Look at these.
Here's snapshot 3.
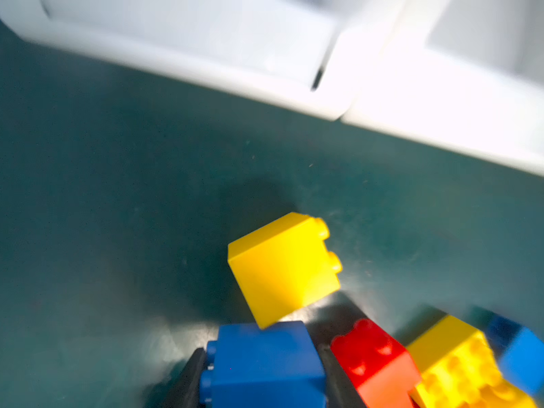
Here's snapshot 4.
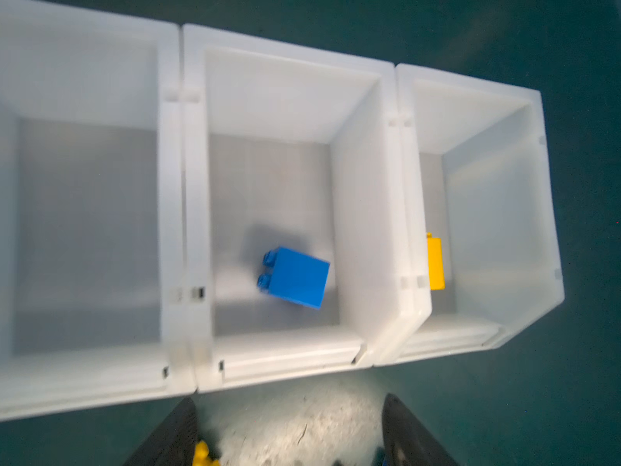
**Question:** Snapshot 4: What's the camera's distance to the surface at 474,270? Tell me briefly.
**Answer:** 9.2 in.

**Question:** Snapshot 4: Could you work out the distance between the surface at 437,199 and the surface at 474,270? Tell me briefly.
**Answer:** Somewhere around 2.6 in.

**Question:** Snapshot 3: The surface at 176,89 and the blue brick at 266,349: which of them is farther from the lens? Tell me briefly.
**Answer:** The surface at 176,89, I'd say.

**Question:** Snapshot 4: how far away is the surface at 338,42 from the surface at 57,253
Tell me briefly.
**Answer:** It comes to 10.6 in.

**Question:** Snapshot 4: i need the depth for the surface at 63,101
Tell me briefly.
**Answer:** 5.8 in, roughly.

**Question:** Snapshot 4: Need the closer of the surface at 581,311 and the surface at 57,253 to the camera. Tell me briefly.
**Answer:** The surface at 57,253 is closer.

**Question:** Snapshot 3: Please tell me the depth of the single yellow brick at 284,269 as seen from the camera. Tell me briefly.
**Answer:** Roughly 3.7 in.

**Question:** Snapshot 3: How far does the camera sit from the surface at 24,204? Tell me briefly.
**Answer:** Maybe 3.9 in.

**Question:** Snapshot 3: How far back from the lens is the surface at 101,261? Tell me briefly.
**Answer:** It's 4.2 in away.

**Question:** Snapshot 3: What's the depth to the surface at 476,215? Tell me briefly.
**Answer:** Looks like 5.7 in.

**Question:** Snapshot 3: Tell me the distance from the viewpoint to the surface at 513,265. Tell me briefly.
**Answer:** It's roughly 6.0 in from the lens.

